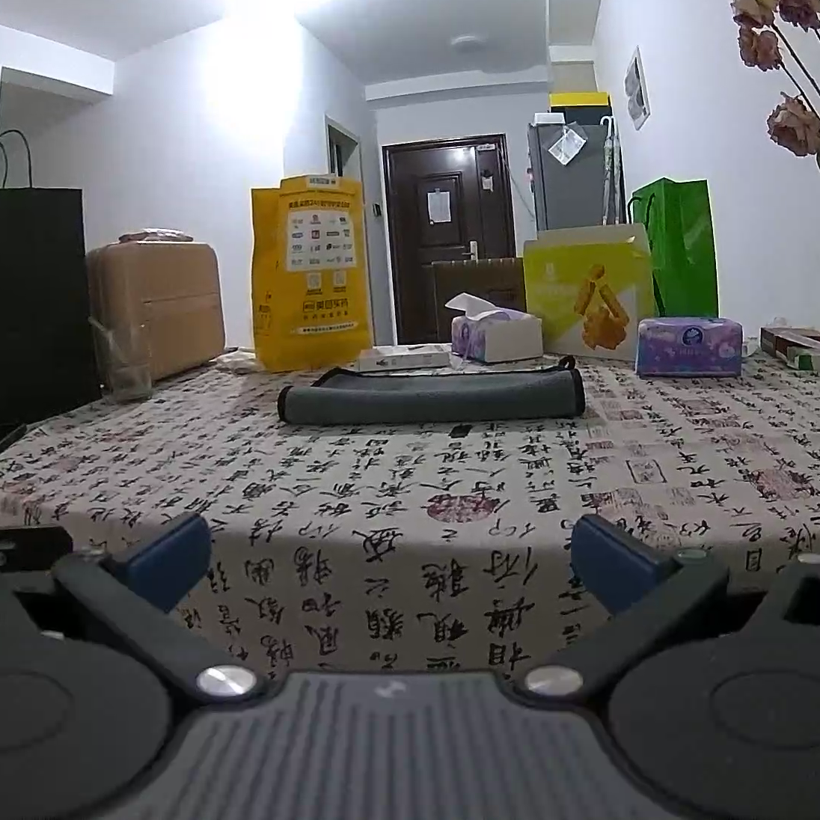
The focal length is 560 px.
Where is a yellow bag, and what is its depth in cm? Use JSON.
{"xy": [310, 251], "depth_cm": 83.6}
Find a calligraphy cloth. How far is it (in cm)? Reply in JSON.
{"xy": [363, 548], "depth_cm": 29.0}
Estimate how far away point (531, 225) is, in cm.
480.6
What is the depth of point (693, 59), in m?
1.372
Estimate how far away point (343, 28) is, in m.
3.388
